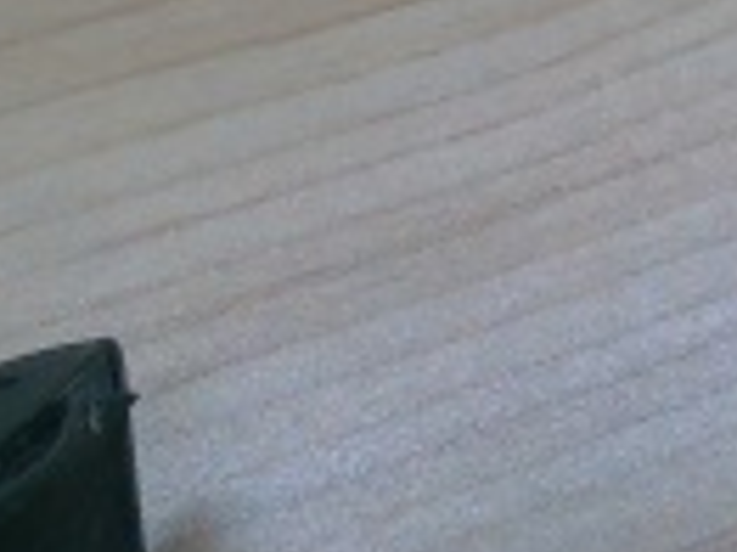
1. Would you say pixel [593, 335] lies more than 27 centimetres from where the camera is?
No.
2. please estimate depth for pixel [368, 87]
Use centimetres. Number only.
13.3
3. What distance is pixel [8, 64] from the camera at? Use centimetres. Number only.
13.8
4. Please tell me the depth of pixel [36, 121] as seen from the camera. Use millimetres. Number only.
134
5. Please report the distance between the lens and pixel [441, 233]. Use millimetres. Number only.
123
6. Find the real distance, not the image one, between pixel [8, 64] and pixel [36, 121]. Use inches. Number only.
0.3
